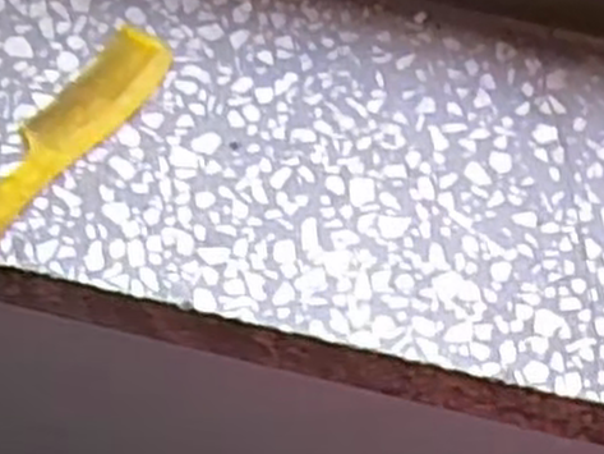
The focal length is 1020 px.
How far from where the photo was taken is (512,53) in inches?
20.44

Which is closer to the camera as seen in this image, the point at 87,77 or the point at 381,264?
the point at 381,264

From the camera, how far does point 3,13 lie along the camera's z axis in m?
0.53

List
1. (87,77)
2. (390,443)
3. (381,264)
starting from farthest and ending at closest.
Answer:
(390,443) > (87,77) > (381,264)

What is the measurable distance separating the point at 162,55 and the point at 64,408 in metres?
0.87

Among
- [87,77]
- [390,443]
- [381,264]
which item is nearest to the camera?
[381,264]

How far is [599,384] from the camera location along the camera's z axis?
43.1cm

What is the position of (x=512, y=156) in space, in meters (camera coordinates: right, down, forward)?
(0.102, -0.034, 0.488)

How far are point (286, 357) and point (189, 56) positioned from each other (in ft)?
0.53

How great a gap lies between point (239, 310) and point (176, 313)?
3.5 cm

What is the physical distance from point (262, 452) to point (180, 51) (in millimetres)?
876

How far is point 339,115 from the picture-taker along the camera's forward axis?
0.50 m

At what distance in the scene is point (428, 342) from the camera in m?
0.44

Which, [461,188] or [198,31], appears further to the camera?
[198,31]

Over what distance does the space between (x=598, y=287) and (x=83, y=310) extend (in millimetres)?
236

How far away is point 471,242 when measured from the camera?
18.34 inches

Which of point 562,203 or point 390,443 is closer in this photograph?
point 562,203

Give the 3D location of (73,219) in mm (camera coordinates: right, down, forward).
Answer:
(-104, -3, 475)

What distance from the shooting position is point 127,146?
49.3 centimetres

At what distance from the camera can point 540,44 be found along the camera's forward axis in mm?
521

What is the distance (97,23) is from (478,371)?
26.2 cm

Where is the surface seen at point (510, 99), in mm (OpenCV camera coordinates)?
(104, -64, 505)

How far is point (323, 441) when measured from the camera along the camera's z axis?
4.274 ft
